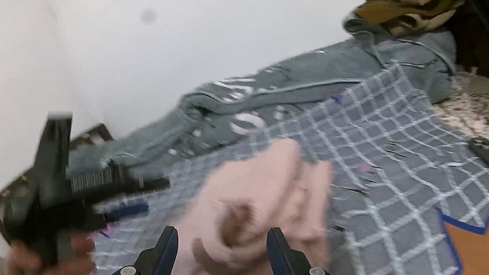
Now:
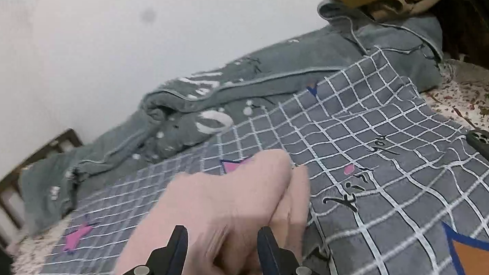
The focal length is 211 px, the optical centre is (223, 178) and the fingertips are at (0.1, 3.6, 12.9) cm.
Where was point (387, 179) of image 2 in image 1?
[394, 175]
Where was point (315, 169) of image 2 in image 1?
[335, 166]
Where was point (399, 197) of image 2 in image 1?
[402, 188]
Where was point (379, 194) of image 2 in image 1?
[386, 185]
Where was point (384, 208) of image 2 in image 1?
[389, 195]
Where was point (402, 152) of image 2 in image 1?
[410, 155]
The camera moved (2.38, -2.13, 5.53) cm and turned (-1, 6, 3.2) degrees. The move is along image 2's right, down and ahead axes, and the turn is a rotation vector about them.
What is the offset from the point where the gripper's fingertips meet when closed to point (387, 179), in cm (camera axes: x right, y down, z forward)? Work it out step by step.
Match in image 1: (394, 175)
Lens distortion: too large to triangulate
Estimated depth ≈ 18.0 cm
Right of the camera ≈ 18.0 cm
Down from the camera ≈ 0.1 cm
Offset = (right, down, depth) - fingertips = (18.0, 0.1, 18.0) - (0.1, 3.6, 12.9) = (17.9, -3.5, 5.1) cm
Would the fingertips close on that exact spot? no
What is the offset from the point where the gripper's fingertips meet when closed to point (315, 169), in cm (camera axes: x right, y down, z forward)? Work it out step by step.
Match in image 1: (335, 166)
Lens distortion: too large to triangulate
Estimated depth ≈ 26.5 cm
Right of the camera ≈ 12.4 cm
Down from the camera ≈ -1.2 cm
Offset = (right, down, depth) - fingertips = (12.4, -1.2, 26.5) - (0.1, 3.6, 12.9) = (12.3, -4.8, 13.6) cm
Would the fingertips close on that exact spot? no
